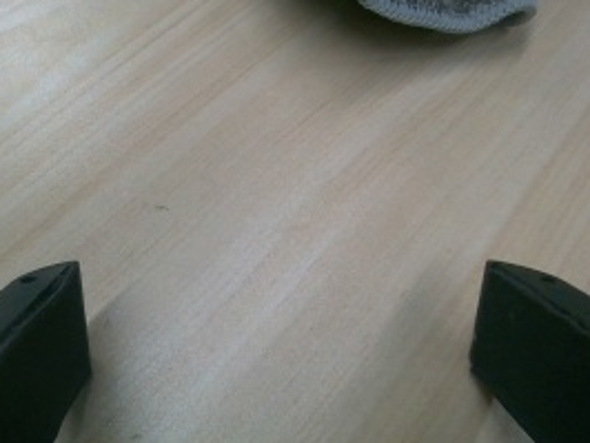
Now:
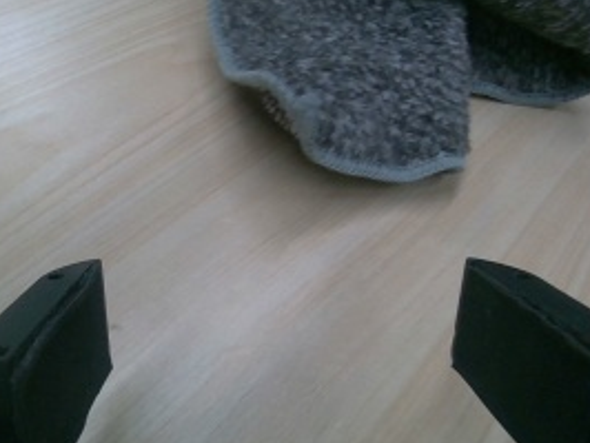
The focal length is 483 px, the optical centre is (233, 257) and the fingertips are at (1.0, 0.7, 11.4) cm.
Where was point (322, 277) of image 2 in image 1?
[384, 143]
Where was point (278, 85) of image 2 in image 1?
out of view
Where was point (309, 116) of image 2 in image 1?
out of view
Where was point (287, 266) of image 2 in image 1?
[343, 134]
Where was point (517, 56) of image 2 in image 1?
out of view
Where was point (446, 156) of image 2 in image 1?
out of view
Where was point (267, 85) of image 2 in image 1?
out of view
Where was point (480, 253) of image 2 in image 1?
[559, 106]
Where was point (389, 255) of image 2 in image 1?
[456, 115]
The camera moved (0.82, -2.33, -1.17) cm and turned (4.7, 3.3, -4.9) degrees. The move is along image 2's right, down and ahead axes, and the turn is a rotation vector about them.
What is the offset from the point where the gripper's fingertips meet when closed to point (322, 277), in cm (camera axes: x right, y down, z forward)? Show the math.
In image 1: (384, 143)
Lens distortion: small
Corrected for the turn = (384, 143) rotated by (-4.7, -3.3, 4.9) degrees = (359, 197)
Disparity in y = 197 − 277 = -80 px
Pixels from centre = 197 − 257 = -60 px
Depth = (focal length × move down − pixels from centre × move ahead) ÷ disparity = (483 × (-2.33) − (-60) × (-1.17)) ÷ (-80) = (-1125.39 − 70.2) ÷ (-80) = -1195.59 ÷ (-80) = 14.9 cm
Right of the camera = (x − centre x) × depth ÷ focal length = (322 − 233) × 14.9 ÷ 483 = 2.7 cm
Down from the camera = (y − centre y) × depth ÷ focal length = (277 − 257) × 14.9 ÷ 483 = 0.6 cm
From the fingertips = (right, down, depth) − fingertips = (2.7, 0.6, 14.9) − (1.0, 0.7, 11.4) = (1.7, -0.1, 3.5) cm
Is that point where the fingertips would close? no
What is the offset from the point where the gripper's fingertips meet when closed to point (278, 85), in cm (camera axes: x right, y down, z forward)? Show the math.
In image 1: out of view, so can't triangulate
Depth ≈ 15.2 cm
Right of the camera = (x − centre x) × depth ÷ focal length = (278 − 233) × 15.2 ÷ 483 = 1.4 cm
Down from the camera = (y − centre y) × depth ÷ focal length = (85 − 257) × 15.2 ÷ 483 = -5.4 cm
From the fingertips = (right, down, depth) − fingertips = (1.4, -5.4, 15.2) − (1.0, 0.7, 11.4) = (0.4, -6.1, 3.8) cm
Is that point where the fingertips would close? no
